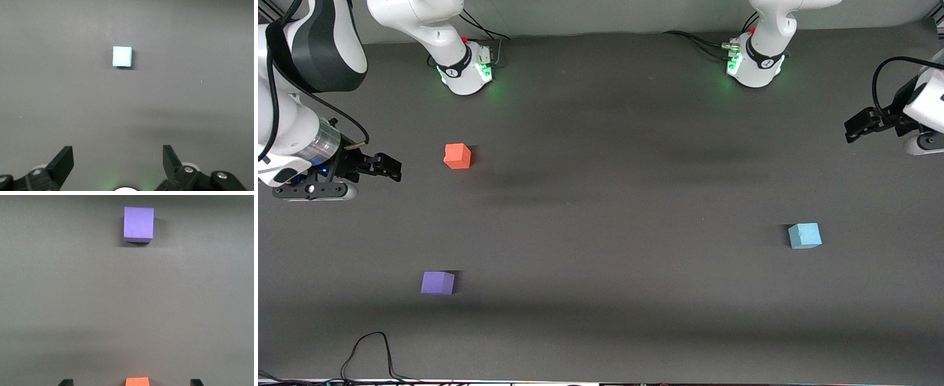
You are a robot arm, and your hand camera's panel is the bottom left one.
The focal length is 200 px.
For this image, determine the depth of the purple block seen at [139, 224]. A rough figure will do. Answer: 41 cm
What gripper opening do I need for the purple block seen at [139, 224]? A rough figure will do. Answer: 6 cm
